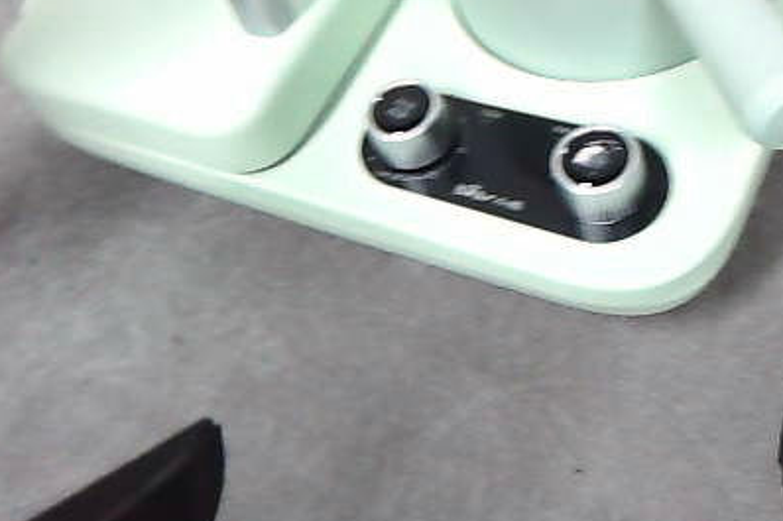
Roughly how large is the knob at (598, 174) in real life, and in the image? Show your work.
True size ~ 3.5 cm
Endpoints: (598, 128), (598, 221)
Size in the image = 221 - 128 = 93 px
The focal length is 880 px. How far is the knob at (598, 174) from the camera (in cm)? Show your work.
Depth = focal length * true size / size in the image = 880 * 3.5 / 93 = 33.1 cm
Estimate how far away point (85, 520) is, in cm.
9.3
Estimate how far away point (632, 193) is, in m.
0.324
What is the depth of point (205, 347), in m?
0.413
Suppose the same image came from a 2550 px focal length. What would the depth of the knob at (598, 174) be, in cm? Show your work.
Depth = focal length * true size / size in the image = 2550 * 3.5 / 93 = 96.0 cm
